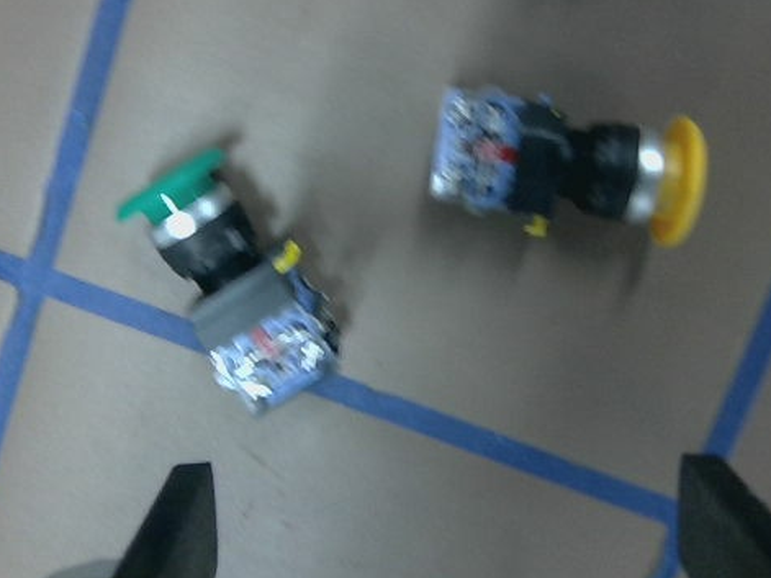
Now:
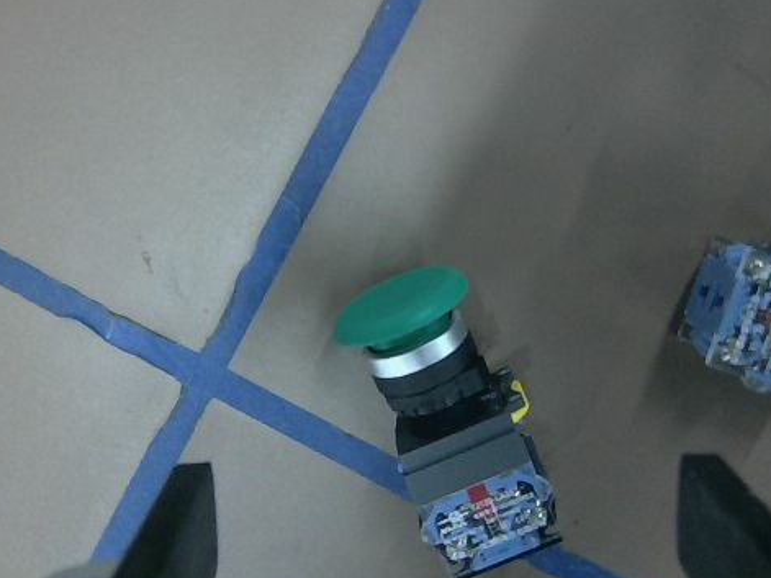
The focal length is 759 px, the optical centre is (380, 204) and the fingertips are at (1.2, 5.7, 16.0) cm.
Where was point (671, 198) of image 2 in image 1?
[407, 64]
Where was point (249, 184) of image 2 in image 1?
[39, 103]
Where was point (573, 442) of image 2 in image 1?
[361, 293]
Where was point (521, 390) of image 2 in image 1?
[292, 246]
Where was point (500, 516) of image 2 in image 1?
[282, 355]
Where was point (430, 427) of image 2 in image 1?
[213, 286]
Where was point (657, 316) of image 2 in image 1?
[414, 170]
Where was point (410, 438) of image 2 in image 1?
[203, 300]
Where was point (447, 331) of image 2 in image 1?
[207, 196]
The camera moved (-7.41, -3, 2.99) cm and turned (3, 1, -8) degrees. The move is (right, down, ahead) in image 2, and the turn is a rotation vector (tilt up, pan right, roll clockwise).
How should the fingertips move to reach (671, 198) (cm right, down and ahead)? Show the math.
Same point in image 1: (407, 64)
Lens distortion: small
Without the rotation = (407, 64) rotated by (-3, -1, 8) degrees = (410, 109)
Parallax in x = 410 - 671 = -261 px
Pixels from centre = 410 - 380 = 30 px
Depth = (focal length × move right - pixels from centre × move ahead) / parallax = (759 × (-7.41) - 30 × 2.99) / (-261) = (-5624.19 - 89.7) / (-261) = -5713.89 / (-261) = 21.9 cm
Right of the camera = (x - centre x) × depth / focal length = (671 - 380) × 21.9 / 759 = 8.4 cm
Down from the camera = (y - centre y) × depth / focal length = (198 - 204) × 21.9 / 759 = -0.2 cm
Offset = (right, down, depth) - fingertips = (8.4, -0.2, 21.9) - (1.2, 5.7, 16.0) = (7.2, -5.9, 5.9) cm
Is that point where the fingertips would close? no
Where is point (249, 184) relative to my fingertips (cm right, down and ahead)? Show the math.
Same point in image 1: (39, 103)
Lens distortion: small
Without the rotation = (39, 103) rotated by (-3, -1, 8) degrees = (40, 95)
Parallax in x = 40 - 249 = -209 px
Pixels from centre = 40 - 380 = -340 px
Depth = (focal length × move right - pixels from centre × move ahead) / parallax = (759 × (-7.41) - (-340) × 2.99) / (-209) = (-5624.19 - (-1016.6)) / (-209) = -4607.59 / (-209) = 22.0 cm
Right of the camera = (x - centre x) × depth / focal length = (249 - 380) × 22.0 / 759 = -3.8 cm
Down from the camera = (y - centre y) × depth / focal length = (184 - 204) × 22.0 / 759 = -0.6 cm
Offset = (right, down, depth) - fingertips = (-3.8, -0.6, 22.0) - (1.2, 5.7, 16.0) = (-5.0, -6.3, 6.0) cm
Is that point where the fingertips would close? no
